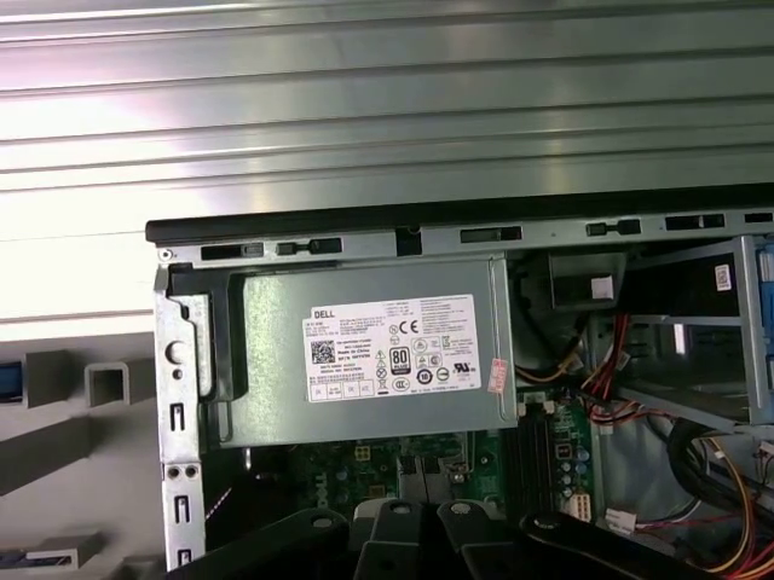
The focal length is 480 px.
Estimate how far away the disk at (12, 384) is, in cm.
33.2
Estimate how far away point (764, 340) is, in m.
0.213
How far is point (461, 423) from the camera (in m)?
0.214
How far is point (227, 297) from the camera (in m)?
0.206
